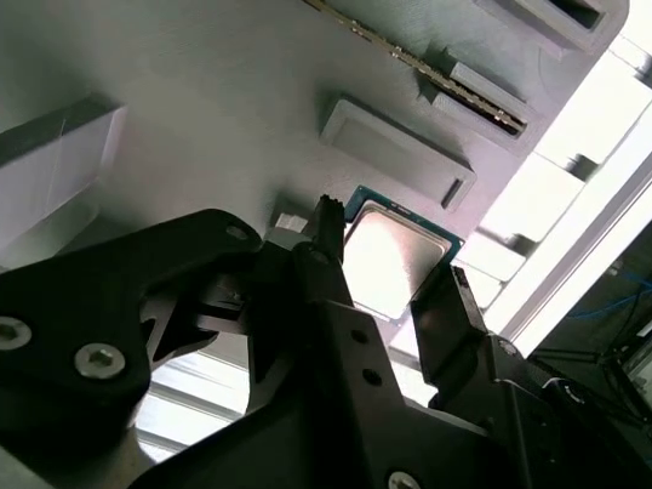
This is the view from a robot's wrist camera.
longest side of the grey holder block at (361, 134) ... 0.06m.
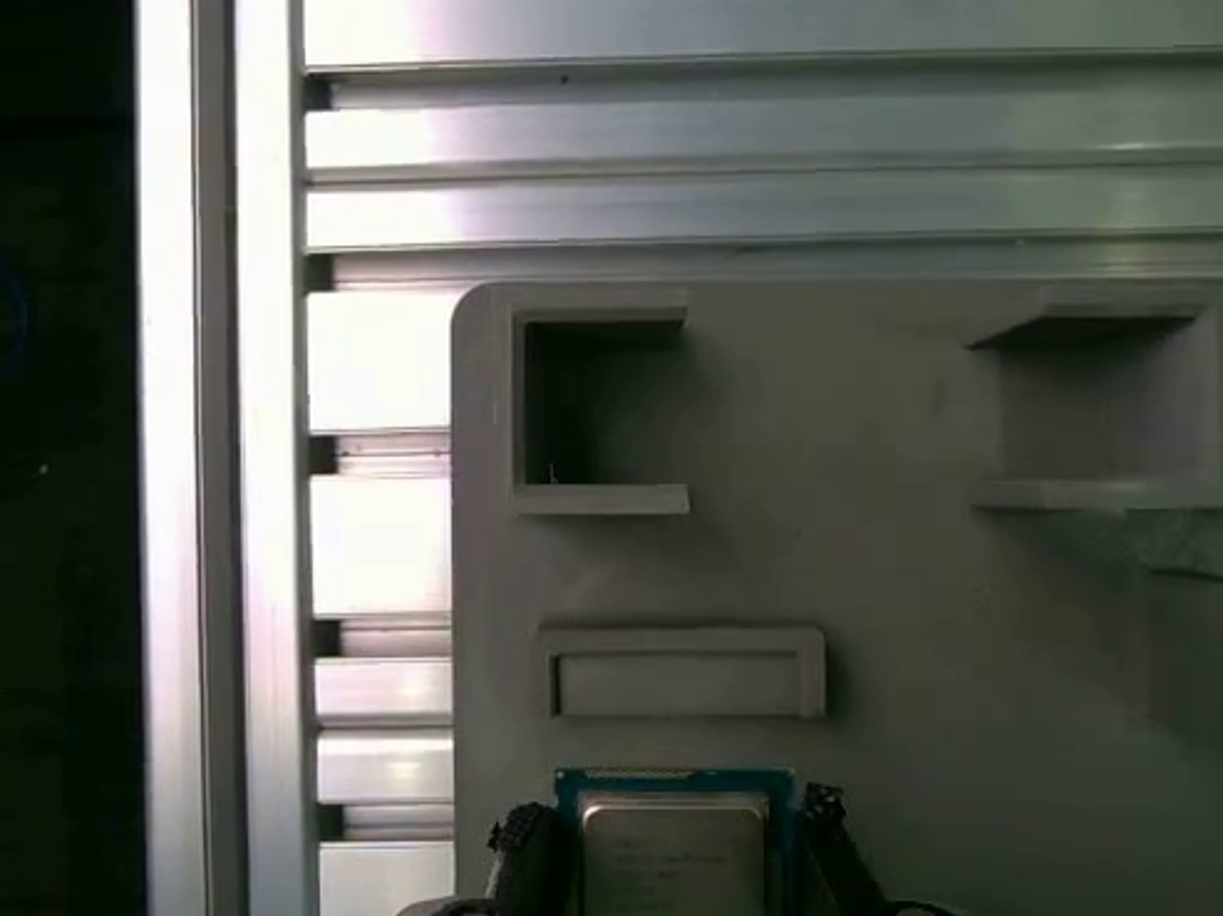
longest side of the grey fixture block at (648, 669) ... 0.05m.
